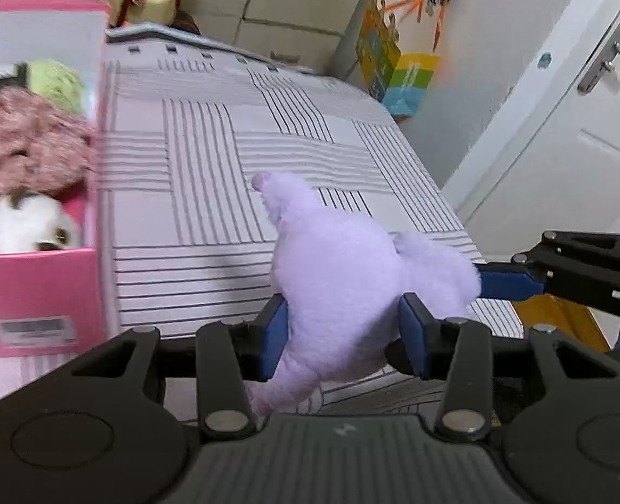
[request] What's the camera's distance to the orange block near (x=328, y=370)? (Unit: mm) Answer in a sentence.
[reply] I don't see the orange block anywhere in the frame.
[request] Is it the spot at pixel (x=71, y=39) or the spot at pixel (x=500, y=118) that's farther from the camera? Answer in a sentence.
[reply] The spot at pixel (x=500, y=118) is the farther one.
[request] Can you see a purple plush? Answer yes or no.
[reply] yes
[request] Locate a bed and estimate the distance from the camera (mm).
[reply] (x=208, y=157), 380mm
